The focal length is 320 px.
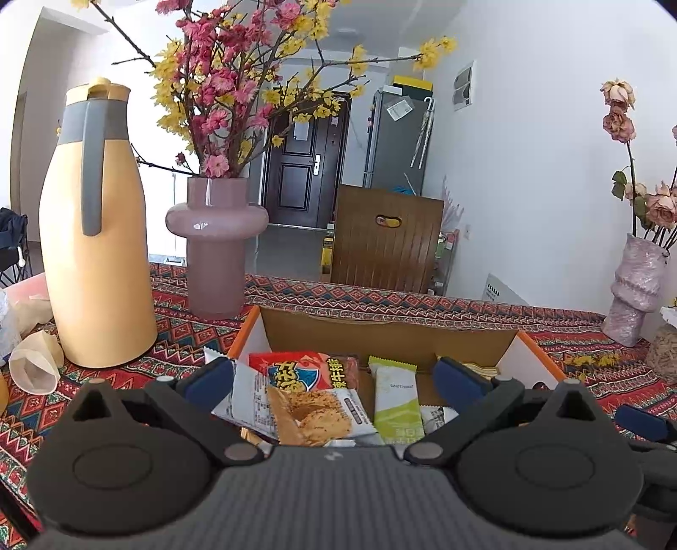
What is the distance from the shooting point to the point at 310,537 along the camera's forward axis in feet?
0.121

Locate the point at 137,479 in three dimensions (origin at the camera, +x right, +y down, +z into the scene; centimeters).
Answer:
(-3.7, 3.7, 4.2)

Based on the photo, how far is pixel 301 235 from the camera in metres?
4.175

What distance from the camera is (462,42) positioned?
1784 mm

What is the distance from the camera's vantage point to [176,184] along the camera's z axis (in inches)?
94.74

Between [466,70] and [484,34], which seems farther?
[466,70]

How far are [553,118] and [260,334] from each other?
4.454ft

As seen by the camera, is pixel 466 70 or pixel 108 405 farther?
pixel 466 70

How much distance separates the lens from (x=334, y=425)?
197 millimetres

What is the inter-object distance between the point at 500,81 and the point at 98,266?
193.5 cm

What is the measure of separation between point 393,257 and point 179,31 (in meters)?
2.764

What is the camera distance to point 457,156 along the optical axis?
203.9 centimetres

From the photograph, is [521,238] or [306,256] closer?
[521,238]

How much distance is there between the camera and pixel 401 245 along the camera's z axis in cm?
113.1

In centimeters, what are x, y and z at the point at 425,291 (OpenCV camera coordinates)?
(35.0, 3.5, 118.3)

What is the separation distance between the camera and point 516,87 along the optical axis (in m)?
1.175

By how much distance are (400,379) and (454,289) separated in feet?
5.755

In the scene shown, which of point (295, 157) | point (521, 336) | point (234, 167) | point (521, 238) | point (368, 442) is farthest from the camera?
point (295, 157)

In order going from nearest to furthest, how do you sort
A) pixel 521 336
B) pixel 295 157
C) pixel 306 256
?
pixel 521 336
pixel 306 256
pixel 295 157

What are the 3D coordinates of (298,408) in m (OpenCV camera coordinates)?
(-0.025, 0.088, 0.206)

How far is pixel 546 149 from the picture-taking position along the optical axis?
1006mm

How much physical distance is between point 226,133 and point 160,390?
33.3 cm

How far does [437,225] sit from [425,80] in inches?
106.82
